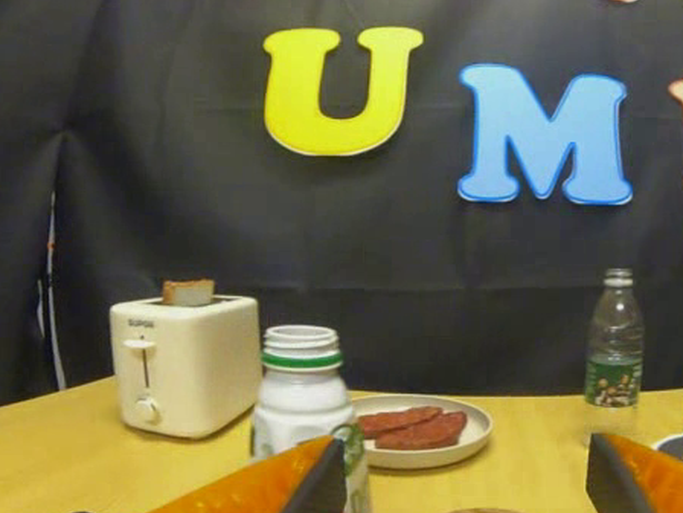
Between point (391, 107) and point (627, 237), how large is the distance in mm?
539

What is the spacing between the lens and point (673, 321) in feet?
2.693

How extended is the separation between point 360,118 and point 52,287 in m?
0.761

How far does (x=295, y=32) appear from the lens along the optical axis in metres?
0.932

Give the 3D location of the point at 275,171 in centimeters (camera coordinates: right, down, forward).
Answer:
(-12.7, -17.6, 91.1)

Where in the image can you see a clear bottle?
(302,394)

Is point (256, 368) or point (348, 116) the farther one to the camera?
point (348, 116)

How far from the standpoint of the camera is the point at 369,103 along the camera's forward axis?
35.66 inches

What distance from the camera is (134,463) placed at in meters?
0.412

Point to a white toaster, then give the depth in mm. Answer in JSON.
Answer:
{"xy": [183, 365], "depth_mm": 477}

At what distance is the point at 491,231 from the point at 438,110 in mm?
282

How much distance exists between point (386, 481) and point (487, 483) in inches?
3.41

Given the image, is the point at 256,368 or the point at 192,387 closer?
the point at 192,387

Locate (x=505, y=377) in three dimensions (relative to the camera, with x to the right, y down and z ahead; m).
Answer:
(0.287, 0.255, 0.846)

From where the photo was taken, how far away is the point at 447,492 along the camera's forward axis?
0.366m

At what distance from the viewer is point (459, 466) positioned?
1.380ft

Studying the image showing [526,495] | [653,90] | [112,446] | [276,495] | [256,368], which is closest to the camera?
[276,495]

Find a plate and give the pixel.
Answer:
(470, 437)

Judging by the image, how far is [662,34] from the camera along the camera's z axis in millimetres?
865

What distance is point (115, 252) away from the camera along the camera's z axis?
92.6cm
